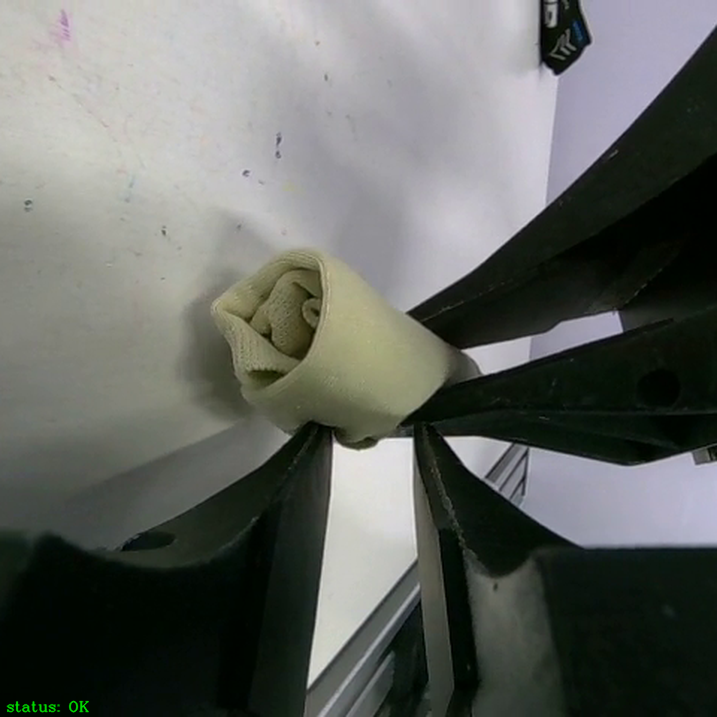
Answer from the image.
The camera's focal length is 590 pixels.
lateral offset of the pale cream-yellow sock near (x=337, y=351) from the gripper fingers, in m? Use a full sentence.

To line the gripper up with the pale cream-yellow sock near (x=337, y=351), it needs to move 0.005 m left.

